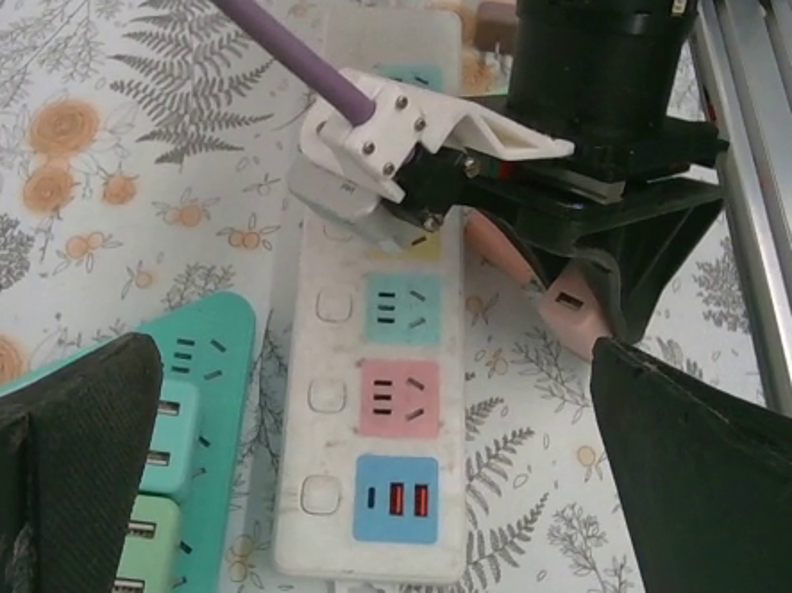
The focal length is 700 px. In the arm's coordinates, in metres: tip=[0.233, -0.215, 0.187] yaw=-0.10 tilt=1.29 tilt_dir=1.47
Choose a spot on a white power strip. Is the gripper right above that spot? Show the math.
White power strip: pixel (370, 484)
Where the gripper would land: (382, 461)
Offset right in the image ≈ -0.005 m
Offset up in the image ≈ -0.010 m
Image right, in the arm's axes = (cos(yaw), sin(yaw)) = (cos(-0.10), sin(-0.10)) = (0.995, -0.100)
Image up, in the arm's axes = (-sin(yaw), cos(yaw)) = (0.100, 0.995)
Move = offset right × image right + offset up × image up = -0.005 × (0.995, -0.100) + (-0.010) × (0.100, 0.995) = (-0.006, -0.009) m
Goal = tip + move = (0.233, -0.215) + (-0.006, -0.009) = (0.227, -0.224) m
Distance to move = √((-0.006)² + (-0.009)²) = 0.011 m
Lined up (within 0.02 m)? 0.011 < 0.02, so yes
